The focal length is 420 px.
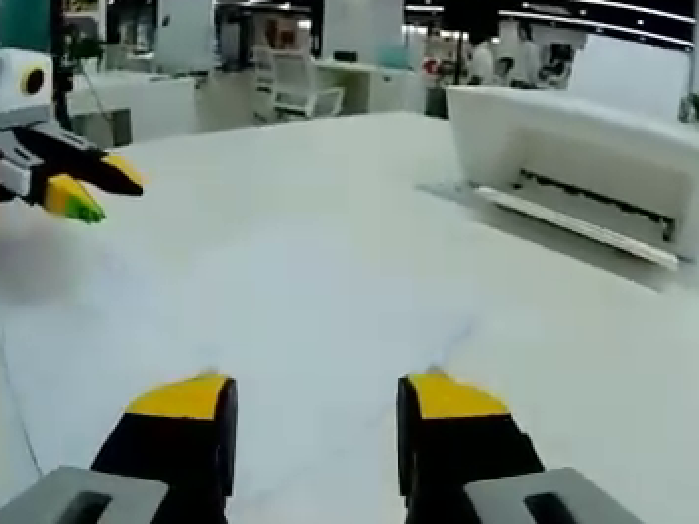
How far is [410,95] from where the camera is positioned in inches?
143.19

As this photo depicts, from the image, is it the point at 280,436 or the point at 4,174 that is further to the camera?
the point at 4,174

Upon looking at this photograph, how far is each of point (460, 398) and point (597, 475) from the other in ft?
0.530

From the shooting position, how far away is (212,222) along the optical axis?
1.398 feet

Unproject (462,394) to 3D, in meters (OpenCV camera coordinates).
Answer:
(0.029, 0.034, 0.100)

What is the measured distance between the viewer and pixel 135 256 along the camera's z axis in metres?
0.345

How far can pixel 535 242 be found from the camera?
44.2 cm

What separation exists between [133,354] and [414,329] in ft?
0.629

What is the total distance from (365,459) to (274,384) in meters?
0.072

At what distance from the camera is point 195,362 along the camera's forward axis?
0.243 meters

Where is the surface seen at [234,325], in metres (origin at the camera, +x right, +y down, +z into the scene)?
(-0.079, 0.046, 0.281)

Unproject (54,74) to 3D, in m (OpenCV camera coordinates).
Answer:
(-0.698, -0.418, 0.728)

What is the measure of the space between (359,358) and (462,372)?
0.221 ft

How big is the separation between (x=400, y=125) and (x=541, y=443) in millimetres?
914

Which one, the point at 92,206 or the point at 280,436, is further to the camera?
the point at 92,206

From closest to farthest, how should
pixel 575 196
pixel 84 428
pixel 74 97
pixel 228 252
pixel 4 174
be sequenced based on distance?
pixel 84 428, pixel 4 174, pixel 228 252, pixel 575 196, pixel 74 97

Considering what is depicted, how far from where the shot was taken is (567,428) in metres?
0.212

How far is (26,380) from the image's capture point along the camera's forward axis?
19.3 cm

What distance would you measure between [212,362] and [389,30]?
6.122 m

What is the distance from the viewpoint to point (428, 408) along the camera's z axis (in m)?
0.096

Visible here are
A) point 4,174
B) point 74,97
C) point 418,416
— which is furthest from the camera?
point 74,97

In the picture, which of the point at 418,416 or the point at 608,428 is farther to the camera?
the point at 608,428

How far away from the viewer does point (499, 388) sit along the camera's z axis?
245mm
